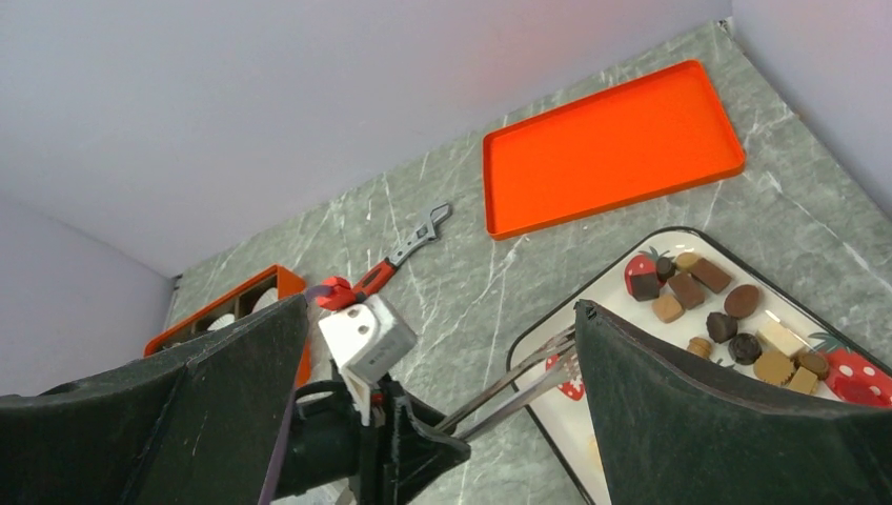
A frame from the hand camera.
Going to the chocolate at pixel (745, 347) and then back again, does the gripper move rightward first, in the camera's view?
a. no
b. yes
=> b. yes
Suppose the planner mirrors the frame horizontally. Which side, left or right, holds the chocolate at pixel (745, 347)?
a. left
b. right
=> a. left
